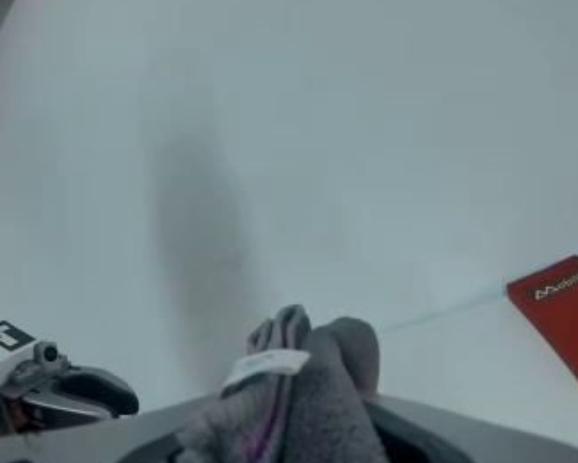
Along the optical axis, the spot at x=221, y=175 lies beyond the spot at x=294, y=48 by 11 cm.
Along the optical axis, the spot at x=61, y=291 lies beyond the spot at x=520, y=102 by 52 cm.
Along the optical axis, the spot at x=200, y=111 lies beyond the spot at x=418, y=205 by 9 cm.
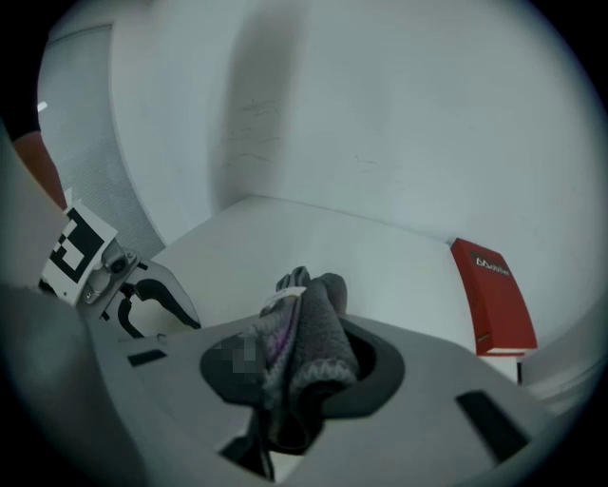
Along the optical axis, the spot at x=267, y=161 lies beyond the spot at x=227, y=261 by 15 cm.
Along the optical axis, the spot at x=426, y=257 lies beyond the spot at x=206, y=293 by 5 cm.
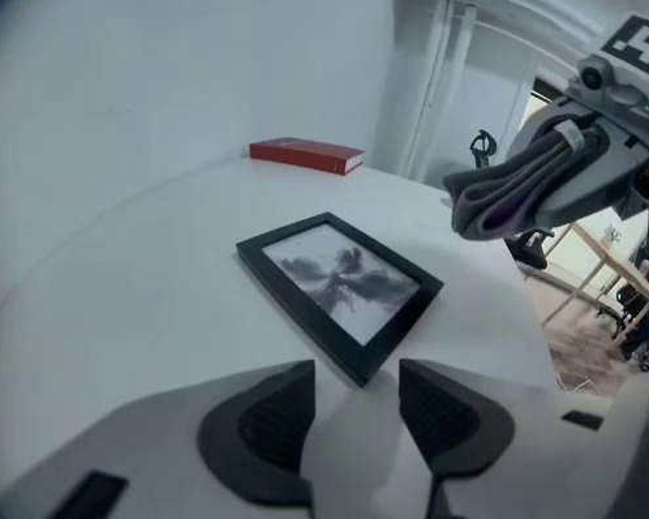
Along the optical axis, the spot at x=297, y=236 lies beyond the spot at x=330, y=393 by 10 cm.
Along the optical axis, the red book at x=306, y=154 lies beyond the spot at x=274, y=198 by 13 cm.
